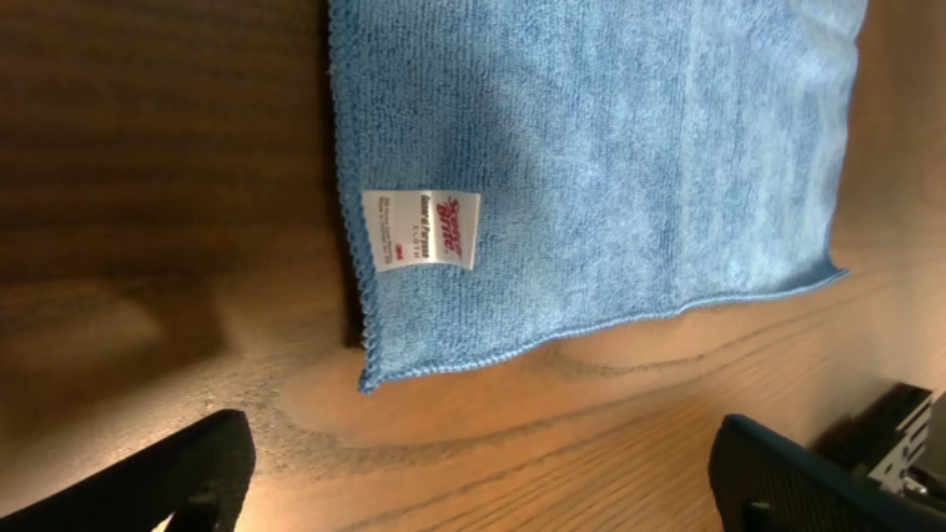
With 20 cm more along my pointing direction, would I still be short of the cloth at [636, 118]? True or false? false
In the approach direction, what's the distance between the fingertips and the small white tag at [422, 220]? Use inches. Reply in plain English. Along the gripper's pointing direction, the small white tag at [422, 220] lies ahead of the fingertips by 2 in.
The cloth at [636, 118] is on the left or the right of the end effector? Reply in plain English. To bring the tool in line with the cloth at [636, 118], nudge it right.
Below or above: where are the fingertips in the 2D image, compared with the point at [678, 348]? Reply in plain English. In the 2D image, the fingertips are below the point at [678, 348].
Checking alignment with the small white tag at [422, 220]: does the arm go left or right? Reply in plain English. With the gripper as reference, the small white tag at [422, 220] sits to the left.
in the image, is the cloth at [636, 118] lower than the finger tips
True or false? False.
